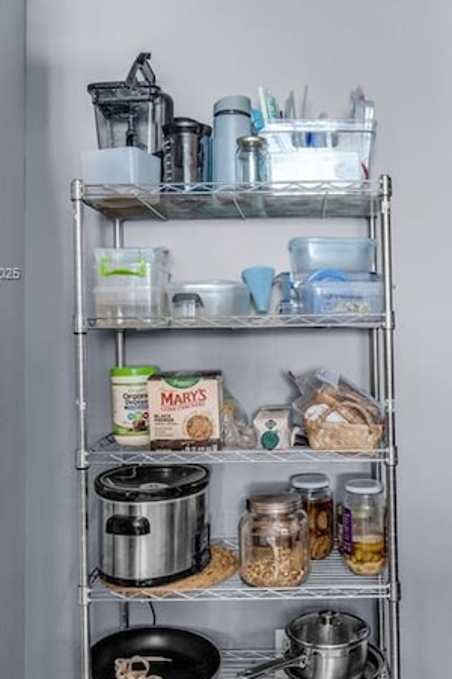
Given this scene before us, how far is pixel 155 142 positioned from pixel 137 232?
0.29m

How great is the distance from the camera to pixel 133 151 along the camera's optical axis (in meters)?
1.68

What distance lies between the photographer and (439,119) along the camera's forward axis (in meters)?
1.91

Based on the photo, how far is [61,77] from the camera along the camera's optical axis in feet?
6.57

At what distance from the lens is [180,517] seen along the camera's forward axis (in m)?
1.70

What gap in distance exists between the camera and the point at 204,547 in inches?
70.1

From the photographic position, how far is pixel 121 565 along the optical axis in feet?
5.58

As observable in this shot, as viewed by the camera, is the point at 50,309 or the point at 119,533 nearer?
the point at 119,533

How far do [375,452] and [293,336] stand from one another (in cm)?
42

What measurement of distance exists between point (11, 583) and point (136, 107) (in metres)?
1.08

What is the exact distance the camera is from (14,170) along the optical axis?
1953mm

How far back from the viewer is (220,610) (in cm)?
203

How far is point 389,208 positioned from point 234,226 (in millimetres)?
445

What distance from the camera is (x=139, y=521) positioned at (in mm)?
1672

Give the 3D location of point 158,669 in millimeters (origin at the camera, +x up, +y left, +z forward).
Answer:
(-682, 134, 1850)

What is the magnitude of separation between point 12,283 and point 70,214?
21 centimetres

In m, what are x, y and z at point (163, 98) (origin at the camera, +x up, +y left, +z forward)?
(0.51, 0.13, 1.77)

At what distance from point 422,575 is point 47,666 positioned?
89cm

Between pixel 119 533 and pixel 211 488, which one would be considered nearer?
pixel 119 533

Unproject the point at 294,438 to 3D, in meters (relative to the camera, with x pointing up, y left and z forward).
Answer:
(-0.21, -0.15, 1.79)
